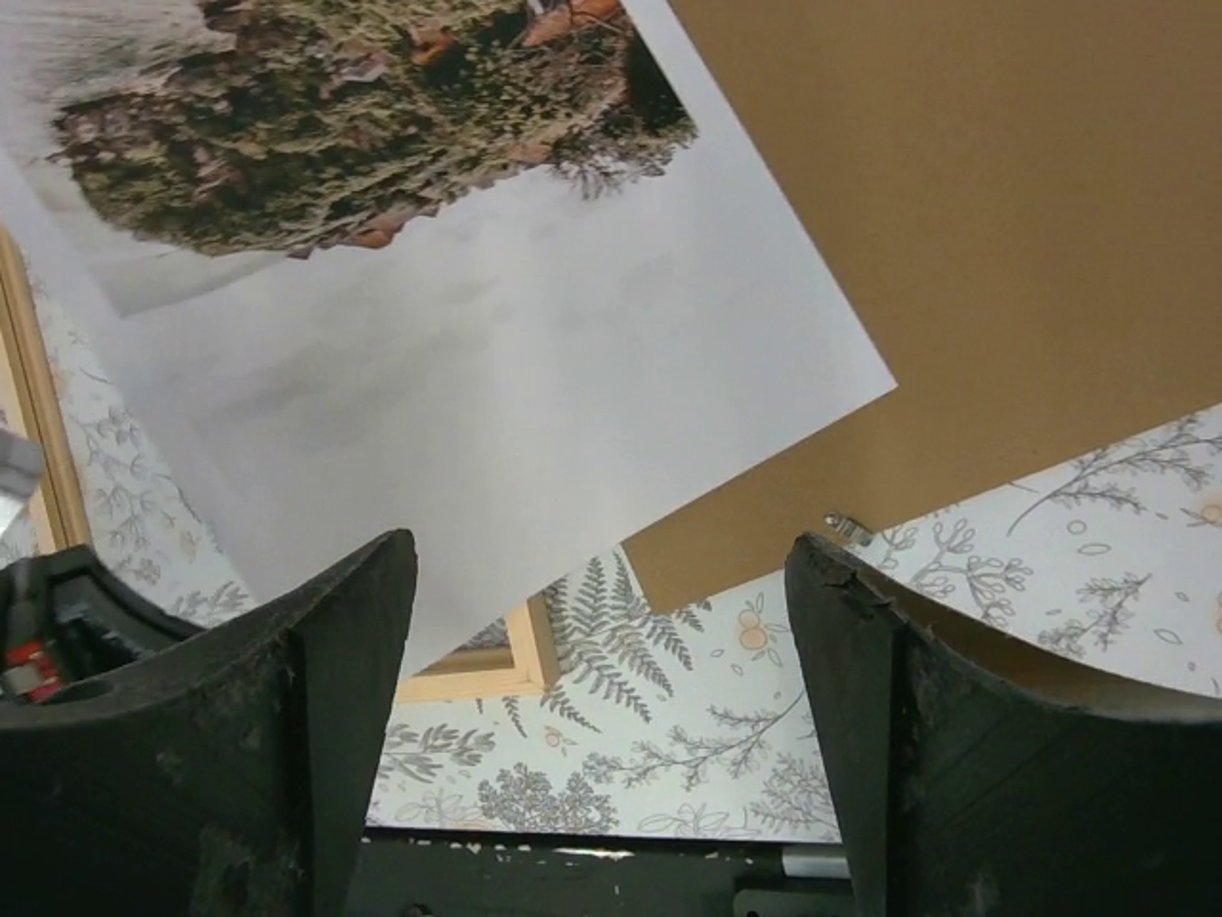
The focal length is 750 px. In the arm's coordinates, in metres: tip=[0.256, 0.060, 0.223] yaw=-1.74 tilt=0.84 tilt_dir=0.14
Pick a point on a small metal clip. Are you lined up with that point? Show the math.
Small metal clip: pixel (850, 530)
Spot straight below the gripper: (744, 457)
Offset right in the image ≈ 0.049 m
Offset up in the image ≈ -0.032 m
Image right, in the arm's axes = (cos(yaw), sin(yaw)) = (cos(-1.74), sin(-1.74)) = (-0.168, -0.986)
Image up, in the arm's axes = (-sin(yaw), cos(yaw)) = (0.986, -0.168)
Move = offset right * image right + offset up * image up = 0.049 * (-0.168, -0.986) + (-0.032) * (0.986, -0.168) = (-0.040, -0.043) m
Target = tip + move = (0.256, 0.060) + (-0.040, -0.043) = (0.216, 0.017) m
Length of the move = sqrt((-0.040)^2 + (-0.043)^2) = 0.059 m
Lined up (within 0.02 m)? 0.059 >= 0.02, so no
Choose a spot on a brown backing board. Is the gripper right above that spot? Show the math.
Brown backing board: pixel (999, 170)
Spot straight below the gripper: (744, 457)
Offset right in the image ≈ 0.103 m
Offset up in the image ≈ 0.120 m
Image right, in the arm's axes = (cos(yaw), sin(yaw)) = (cos(-1.74), sin(-1.74)) = (-0.168, -0.986)
Image up, in the arm's axes = (-sin(yaw), cos(yaw)) = (0.986, -0.168)
Move = offset right * image right + offset up * image up = 0.103 * (-0.168, -0.986) + 0.120 * (0.986, -0.168) = (0.101, -0.122) m
Target = tip + move = (0.256, 0.060) + (0.101, -0.122) = (0.357, -0.062) m
Length of the move = sqrt(0.101^2 + (-0.122)^2) = 0.158 m
Lined up (within 0.02 m)? 0.158 >= 0.02, so no
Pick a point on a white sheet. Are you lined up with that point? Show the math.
White sheet: pixel (520, 383)
Spot straight below the gripper: (744, 457)
Offset right in the image ≈ -0.106 m
Offset up in the image ≈ 0.035 m
Image right, in the arm's axes = (cos(yaw), sin(yaw)) = (cos(-1.74), sin(-1.74)) = (-0.168, -0.986)
Image up, in the arm's axes = (-sin(yaw), cos(yaw)) = (0.986, -0.168)
Move = offset right * image right + offset up * image up = -0.106 * (-0.168, -0.986) + 0.035 * (0.986, -0.168) = (0.052, 0.099) m
Target = tip + move = (0.256, 0.060) + (0.052, 0.099) = (0.308, 0.159) m
Length of the move = sqrt(0.052^2 + 0.099^2) = 0.112 m
Lined up (within 0.02 m)? 0.112 >= 0.02, so no
